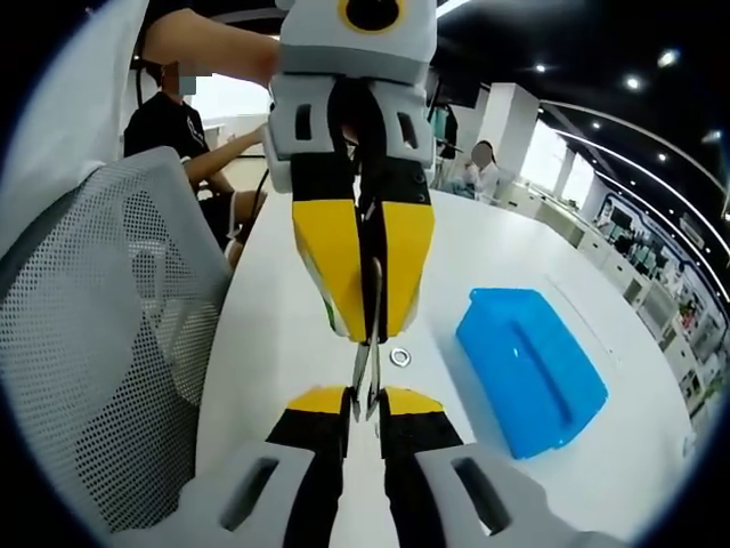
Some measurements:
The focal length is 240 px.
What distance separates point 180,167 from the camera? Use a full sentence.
The distance from the camera to point 180,167 comes out to 0.163 metres.
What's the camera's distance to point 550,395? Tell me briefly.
Measured from the camera, point 550,395 is 0.182 metres away.
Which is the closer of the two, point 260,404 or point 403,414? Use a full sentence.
The nearer to the camera, of point 260,404 and point 403,414, is point 403,414.
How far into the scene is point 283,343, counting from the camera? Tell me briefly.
The distance between the lens and point 283,343 is 0.187 metres.
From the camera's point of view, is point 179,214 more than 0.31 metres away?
No.
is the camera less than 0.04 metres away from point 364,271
No.
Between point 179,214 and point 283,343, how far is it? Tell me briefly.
Point 283,343 and point 179,214 sit about 0.159 metres from each other.
